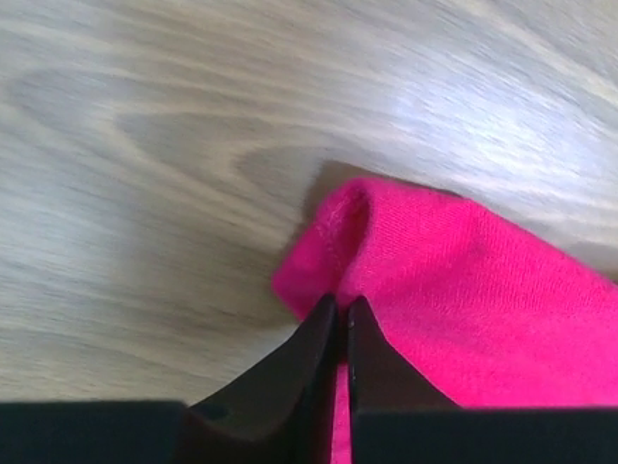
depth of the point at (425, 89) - 0.137 metres
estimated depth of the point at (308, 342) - 0.110 metres
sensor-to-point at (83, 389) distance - 0.148 metres
